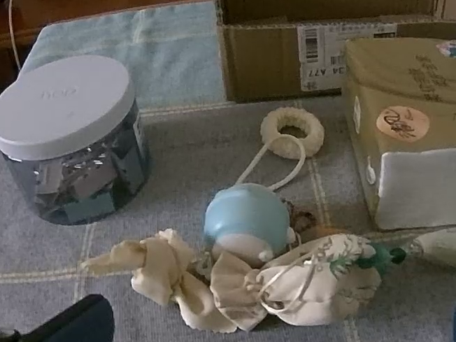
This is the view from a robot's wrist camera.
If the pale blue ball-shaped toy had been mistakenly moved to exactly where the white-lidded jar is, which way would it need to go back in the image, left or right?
right
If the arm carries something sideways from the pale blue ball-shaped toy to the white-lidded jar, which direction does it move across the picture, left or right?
left
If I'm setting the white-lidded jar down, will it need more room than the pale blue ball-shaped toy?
yes
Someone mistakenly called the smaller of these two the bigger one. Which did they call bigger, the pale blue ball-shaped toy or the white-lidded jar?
the pale blue ball-shaped toy
